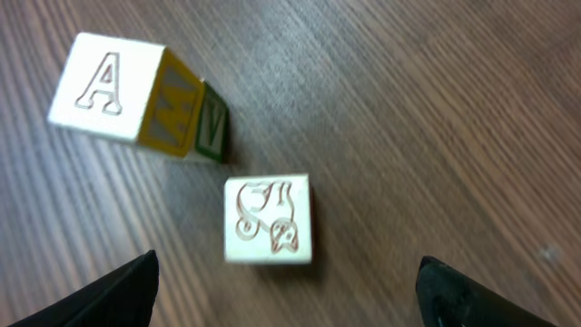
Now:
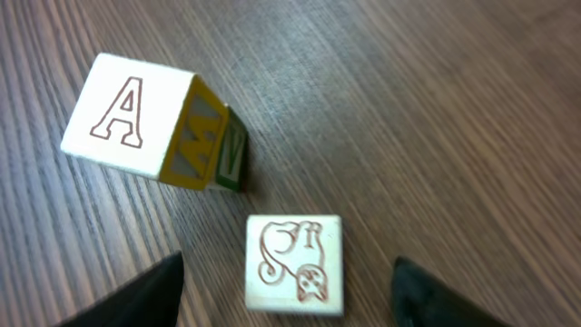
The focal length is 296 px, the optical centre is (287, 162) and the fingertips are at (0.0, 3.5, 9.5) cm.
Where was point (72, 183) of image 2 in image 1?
[67, 163]
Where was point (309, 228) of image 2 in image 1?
[280, 186]
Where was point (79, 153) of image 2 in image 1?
[66, 123]
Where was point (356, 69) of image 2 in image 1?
[328, 43]
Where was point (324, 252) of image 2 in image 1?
[294, 207]
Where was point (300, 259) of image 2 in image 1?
[272, 215]
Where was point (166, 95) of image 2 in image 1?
[141, 67]
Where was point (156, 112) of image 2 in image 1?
[132, 82]
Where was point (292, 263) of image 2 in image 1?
[266, 218]
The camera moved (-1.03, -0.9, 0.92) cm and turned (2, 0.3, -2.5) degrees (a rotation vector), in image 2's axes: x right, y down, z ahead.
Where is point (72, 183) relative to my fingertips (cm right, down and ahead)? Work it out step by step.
Match in image 1: (67, 163)
Lens distortion: small
Corrected for the turn = (67, 163) rotated by (-2, -0.3, 2.5) degrees = (64, 164)
Parallax in y = 164 - 183 = -19 px
Pixels from centre = 164 - 162 = 2 px
Depth = (focal length * move down - pixels from centre * move ahead) / parallax = (296 * (-0.9) - 2 * 0.92) / (-19) = (-266.4 - 1.84) / (-19) = -268.24 / (-19) = 14.1 cm
Right of the camera ≈ -10.4 cm
Down from the camera ≈ 1.0 cm
From the fingertips = (right, down, depth) - fingertips = (-10.4, 1.0, 14.1) - (0.0, 3.5, 9.5) = (-10.4, -2.5, 4.6) cm
Between the fingers? no
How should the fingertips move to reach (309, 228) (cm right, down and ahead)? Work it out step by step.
Match in image 1: (280, 186)
Lens distortion: small
Corrected for the turn = (280, 186) rotated by (-2, -0.3, 2.5) degrees = (277, 196)
Parallax in x = 277 - 309 = -32 px
Pixels from centre = 277 - 287 = -10 px
Depth = (focal length * move right - pixels from centre * move ahead) / parallax = (296 * (-1.03) - (-10) * 0.92) / (-32) = (-304.88 - (-9.2)) / (-32) = -295.68 / (-32) = 9.2 cm
Right of the camera = (x - centre x) * depth / focal length = (309 - 287) * 9.2 / 296 = 0.7 cm
Down from the camera = (y - centre y) * depth / focal length = (228 - 162) * 9.2 / 296 = 2.1 cm
From the fingertips = (right, down, depth) - fingertips = (0.7, 2.1, 9.2) - (0.0, 3.5, 9.5) = (0.7, -1.4, -0.3) cm
Between the fingers? maybe
